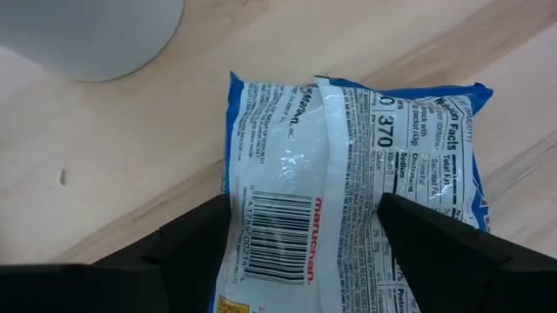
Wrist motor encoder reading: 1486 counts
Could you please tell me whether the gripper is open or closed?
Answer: The gripper is open, with its two fingers apart.
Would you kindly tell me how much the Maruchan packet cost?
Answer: I can't tell its price from the photo.
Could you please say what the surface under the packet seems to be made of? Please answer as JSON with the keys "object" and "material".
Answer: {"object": "surface", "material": "wood or wood-look laminate"}
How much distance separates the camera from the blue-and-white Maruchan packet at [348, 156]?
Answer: 4.1 in.
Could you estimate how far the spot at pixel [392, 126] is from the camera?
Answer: Close to 4.1 in.
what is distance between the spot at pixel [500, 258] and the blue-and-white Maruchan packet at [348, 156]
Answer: Straight line: 2.1 in.
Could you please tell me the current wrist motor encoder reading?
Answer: 1486 counts
